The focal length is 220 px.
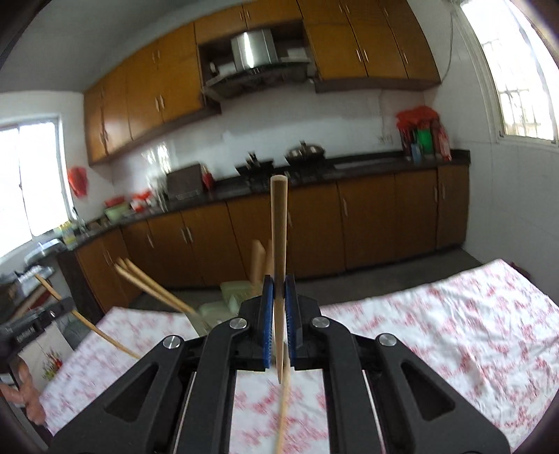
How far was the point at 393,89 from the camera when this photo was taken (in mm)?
1523

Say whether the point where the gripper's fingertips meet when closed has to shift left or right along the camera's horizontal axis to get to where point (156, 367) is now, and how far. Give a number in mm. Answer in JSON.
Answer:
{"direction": "left", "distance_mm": 43}

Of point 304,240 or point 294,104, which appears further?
point 294,104

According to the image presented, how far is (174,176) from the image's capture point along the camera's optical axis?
1943mm

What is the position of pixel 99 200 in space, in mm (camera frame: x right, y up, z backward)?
(-2092, 305, -1845)

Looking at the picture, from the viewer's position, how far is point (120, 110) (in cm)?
144.3

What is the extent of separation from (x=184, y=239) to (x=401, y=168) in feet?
5.518

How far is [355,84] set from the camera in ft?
4.648

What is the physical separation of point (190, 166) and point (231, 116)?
0.614m

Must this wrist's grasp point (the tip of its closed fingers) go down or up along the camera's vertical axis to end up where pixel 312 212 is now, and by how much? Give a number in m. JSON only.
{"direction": "up", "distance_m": 0.134}

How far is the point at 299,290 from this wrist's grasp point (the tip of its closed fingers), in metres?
1.463

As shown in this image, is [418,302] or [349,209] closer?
[418,302]

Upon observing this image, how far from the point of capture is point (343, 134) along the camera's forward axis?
1.744m

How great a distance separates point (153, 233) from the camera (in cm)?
158.7

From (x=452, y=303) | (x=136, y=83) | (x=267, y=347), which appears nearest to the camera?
(x=267, y=347)

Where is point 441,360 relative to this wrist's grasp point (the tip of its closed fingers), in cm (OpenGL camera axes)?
(26.4, -18.2, -9.5)

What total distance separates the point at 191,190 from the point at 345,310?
1.897m

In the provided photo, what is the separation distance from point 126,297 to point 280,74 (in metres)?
2.303

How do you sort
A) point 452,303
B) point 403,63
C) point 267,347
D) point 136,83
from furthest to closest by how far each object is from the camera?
point 136,83 > point 403,63 > point 452,303 > point 267,347

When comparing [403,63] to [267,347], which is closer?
[267,347]

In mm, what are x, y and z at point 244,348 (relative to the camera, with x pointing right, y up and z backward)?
(-13, -44, -69)

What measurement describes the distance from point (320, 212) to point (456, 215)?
116.2 cm

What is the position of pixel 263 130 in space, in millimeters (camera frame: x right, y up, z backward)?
(-136, 862, -1801)

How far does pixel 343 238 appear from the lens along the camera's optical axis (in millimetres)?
1458

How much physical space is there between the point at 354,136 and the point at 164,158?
6.226ft

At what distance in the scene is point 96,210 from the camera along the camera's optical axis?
179.9 centimetres

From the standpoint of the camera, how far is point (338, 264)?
5.021 ft
